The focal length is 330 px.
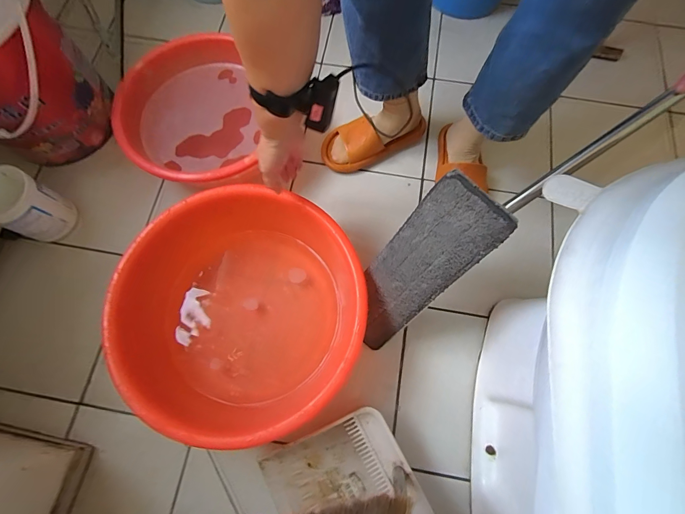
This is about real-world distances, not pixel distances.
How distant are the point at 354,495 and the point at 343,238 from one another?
46.3 cm

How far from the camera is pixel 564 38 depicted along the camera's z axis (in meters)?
0.441

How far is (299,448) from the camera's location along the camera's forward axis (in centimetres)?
63.0

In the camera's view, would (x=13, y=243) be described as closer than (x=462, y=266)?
No

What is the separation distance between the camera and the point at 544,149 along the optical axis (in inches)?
33.83

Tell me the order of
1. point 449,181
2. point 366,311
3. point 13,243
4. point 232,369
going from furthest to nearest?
point 13,243, point 232,369, point 366,311, point 449,181

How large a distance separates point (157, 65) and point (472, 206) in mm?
763

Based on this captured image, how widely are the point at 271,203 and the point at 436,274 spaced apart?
0.326m

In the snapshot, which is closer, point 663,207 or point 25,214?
point 663,207

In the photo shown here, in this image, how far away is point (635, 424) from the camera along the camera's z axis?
236mm

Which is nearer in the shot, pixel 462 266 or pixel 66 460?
pixel 462 266

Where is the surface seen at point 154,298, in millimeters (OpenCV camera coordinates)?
(-340, 75, 602)

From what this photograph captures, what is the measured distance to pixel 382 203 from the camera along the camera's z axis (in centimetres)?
80.8

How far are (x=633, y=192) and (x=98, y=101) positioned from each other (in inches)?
39.39

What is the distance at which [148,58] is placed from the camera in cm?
73.7

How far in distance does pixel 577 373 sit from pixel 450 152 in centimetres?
57.0

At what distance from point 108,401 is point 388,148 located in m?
0.798

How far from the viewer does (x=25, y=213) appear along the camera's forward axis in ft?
2.120

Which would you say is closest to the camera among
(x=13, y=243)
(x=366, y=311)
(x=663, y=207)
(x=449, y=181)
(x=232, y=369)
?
(x=663, y=207)

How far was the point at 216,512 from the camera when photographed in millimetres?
602

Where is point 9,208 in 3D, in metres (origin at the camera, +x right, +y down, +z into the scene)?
(-0.615, -0.089, 0.615)

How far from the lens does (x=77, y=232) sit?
75.8 centimetres

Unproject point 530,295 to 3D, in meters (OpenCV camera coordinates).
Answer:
(0.418, 0.085, 0.741)
